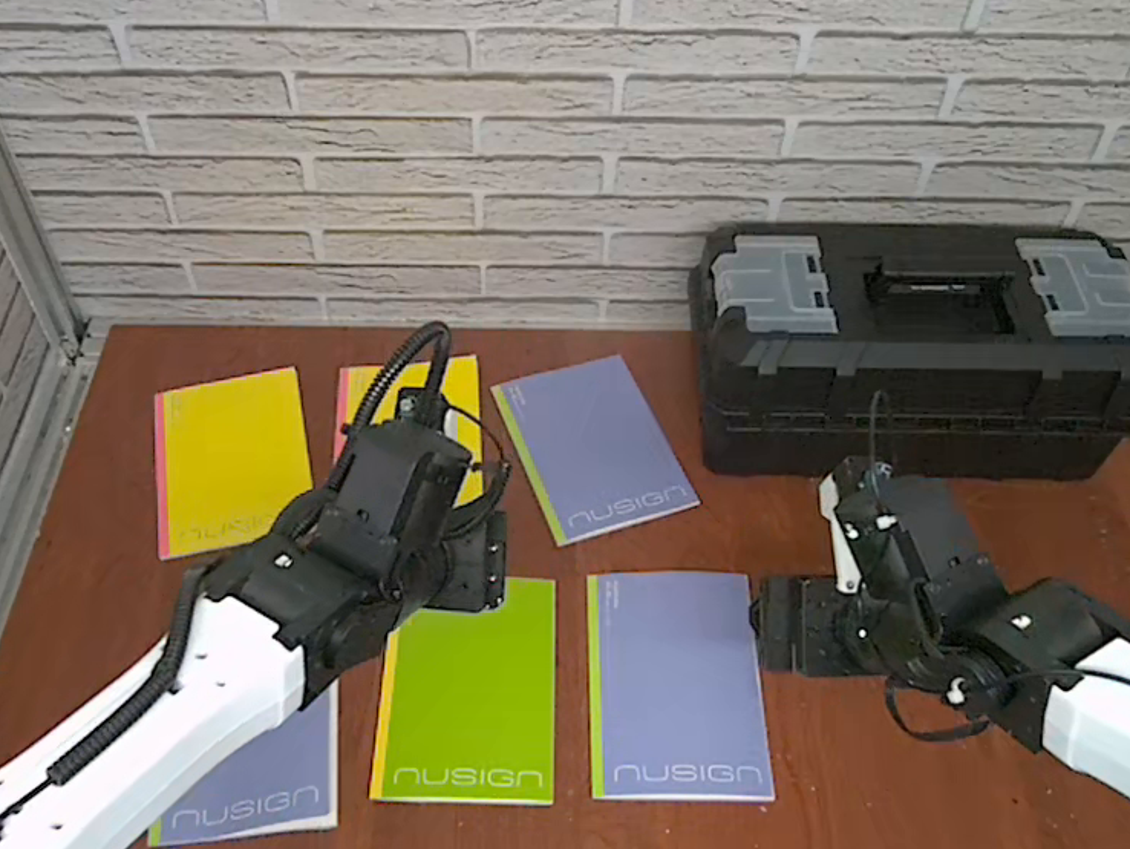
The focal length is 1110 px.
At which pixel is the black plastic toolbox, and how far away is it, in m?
(982, 351), 0.981 m
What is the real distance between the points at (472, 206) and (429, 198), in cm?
4.5
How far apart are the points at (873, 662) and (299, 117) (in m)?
0.73
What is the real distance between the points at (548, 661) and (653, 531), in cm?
17.7
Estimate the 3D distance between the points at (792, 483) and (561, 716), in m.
0.34
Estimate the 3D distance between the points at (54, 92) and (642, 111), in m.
0.56
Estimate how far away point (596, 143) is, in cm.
109.5
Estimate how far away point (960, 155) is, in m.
1.11
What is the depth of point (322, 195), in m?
1.15
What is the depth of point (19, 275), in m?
1.16
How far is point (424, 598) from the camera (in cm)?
68.2
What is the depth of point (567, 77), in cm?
103.4
